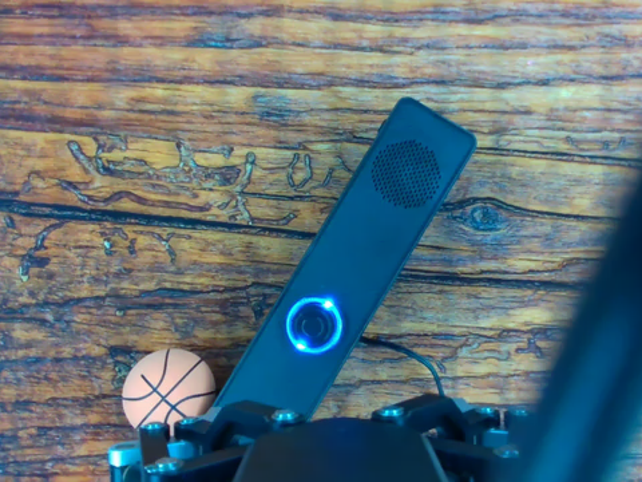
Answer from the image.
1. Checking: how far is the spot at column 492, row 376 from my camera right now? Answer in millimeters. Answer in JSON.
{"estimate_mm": 442}
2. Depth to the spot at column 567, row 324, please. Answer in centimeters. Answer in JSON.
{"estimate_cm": 44}
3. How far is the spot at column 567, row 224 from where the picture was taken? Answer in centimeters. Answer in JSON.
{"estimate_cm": 44}
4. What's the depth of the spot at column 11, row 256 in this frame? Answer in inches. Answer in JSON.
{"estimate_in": 18}
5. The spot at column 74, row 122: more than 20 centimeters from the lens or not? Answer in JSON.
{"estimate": true}
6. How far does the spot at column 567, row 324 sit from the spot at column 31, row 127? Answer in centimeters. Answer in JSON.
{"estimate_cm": 42}
